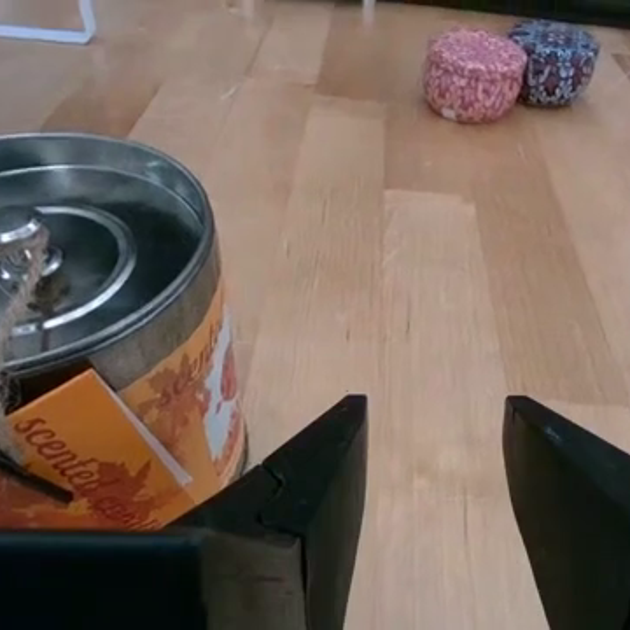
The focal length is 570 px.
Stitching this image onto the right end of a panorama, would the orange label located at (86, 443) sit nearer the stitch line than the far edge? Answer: yes
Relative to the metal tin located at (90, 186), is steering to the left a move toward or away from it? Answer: toward
